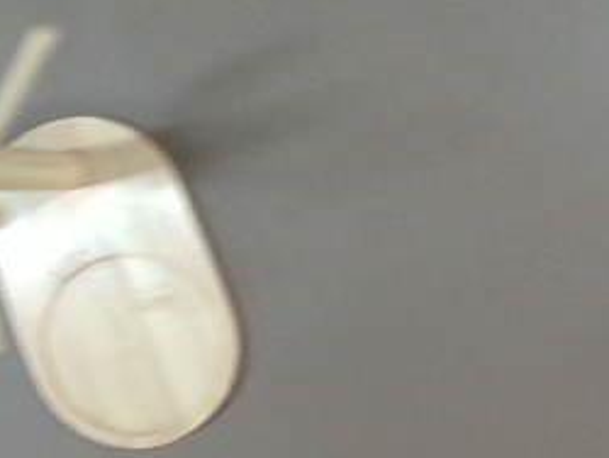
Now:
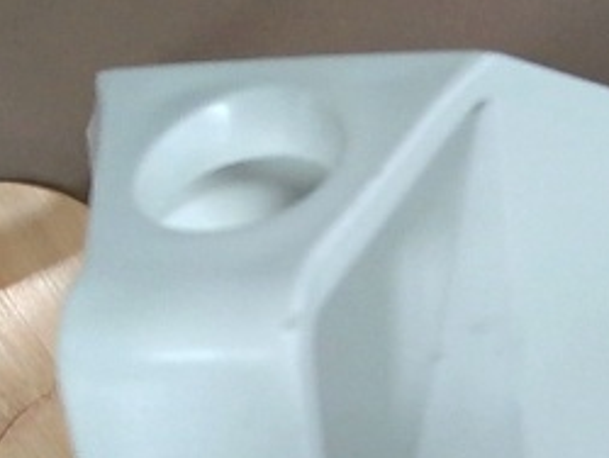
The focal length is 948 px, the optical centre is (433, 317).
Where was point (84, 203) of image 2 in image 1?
[154, 143]
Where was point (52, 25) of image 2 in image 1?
[160, 28]
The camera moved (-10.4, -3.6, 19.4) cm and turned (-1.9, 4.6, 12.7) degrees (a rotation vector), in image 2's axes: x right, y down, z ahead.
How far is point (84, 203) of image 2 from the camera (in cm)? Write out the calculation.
In image 1: (154, 143)
Lens distortion: small
Without the rotation = (154, 143) rotated by (1.9, -4.6, -12.7) degrees = (31, 182)
Shift in x = 31 − 84 = -53 px
Pixels from centre = 31 − 433 = -402 px
Depth = (focal length × move right − pixels from centre × move ahead) / shift = (948 × (-10.4) − (-402) × 19.4) / (-53) = (-9859.2 − (-7798.8)) / (-53) = -2060.4 / (-53) = 38.9 cm
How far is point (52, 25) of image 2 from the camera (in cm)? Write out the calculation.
In image 1: (160, 28)
Lens distortion: small
Without the rotation = (160, 28) rotated by (1.9, -4.6, -12.7) degrees = (9, 63)
Shift in x = 9 − 52 = -43 px
Pixels from centre = 9 − 433 = -424 px
Depth = (focal length × move right − pixels from centre × move ahead) / shift = (948 × (-10.4) − (-424) × 19.4) / (-43) = (-9859.2 − (-8225.6)) / (-43) = -1633.6 / (-43) = 38.0 cm
